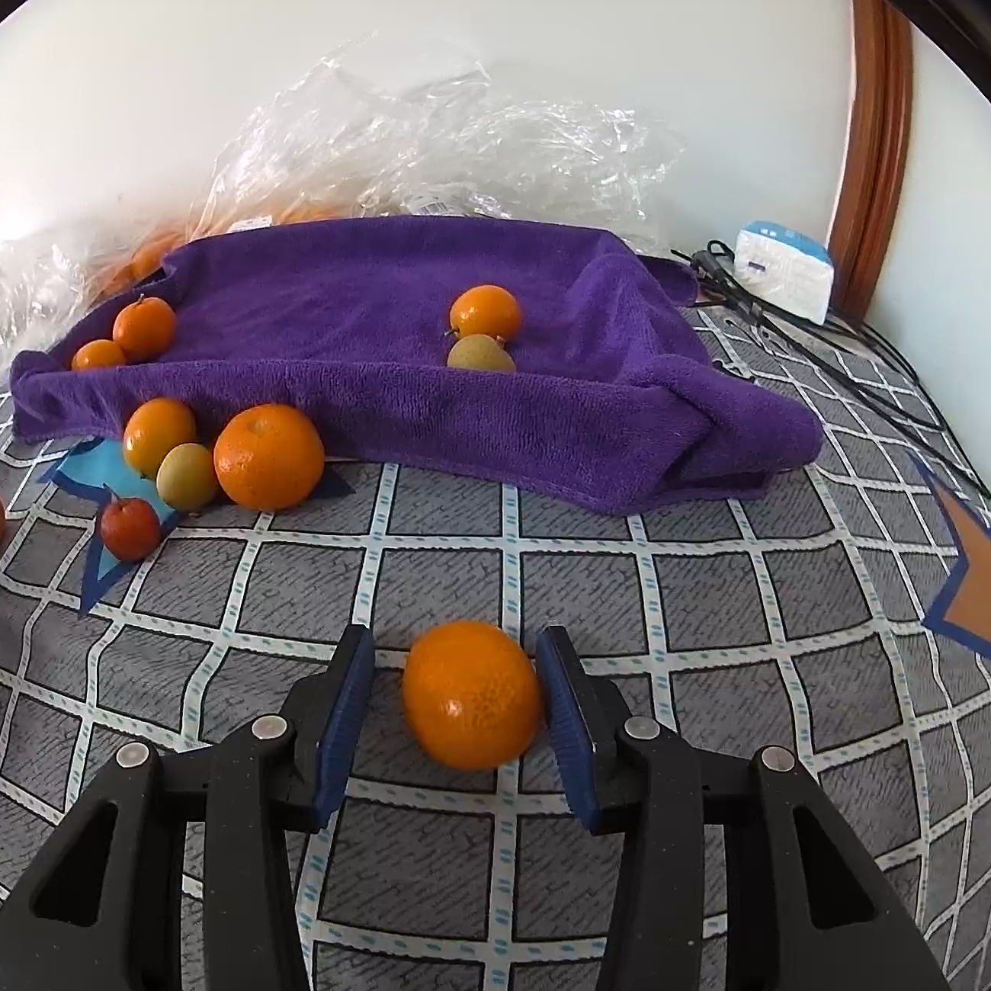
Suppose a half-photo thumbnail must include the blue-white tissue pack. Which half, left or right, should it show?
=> Right.
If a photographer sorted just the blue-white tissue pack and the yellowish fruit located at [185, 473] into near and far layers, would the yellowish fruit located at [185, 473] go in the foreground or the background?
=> The foreground.
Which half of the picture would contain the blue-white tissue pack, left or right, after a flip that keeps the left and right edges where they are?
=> Right.
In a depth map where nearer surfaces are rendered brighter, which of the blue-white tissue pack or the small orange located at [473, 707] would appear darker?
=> The blue-white tissue pack.
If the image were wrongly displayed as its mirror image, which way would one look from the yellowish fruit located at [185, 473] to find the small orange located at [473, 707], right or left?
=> Left.
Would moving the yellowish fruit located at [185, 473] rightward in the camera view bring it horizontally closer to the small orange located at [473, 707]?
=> Yes.
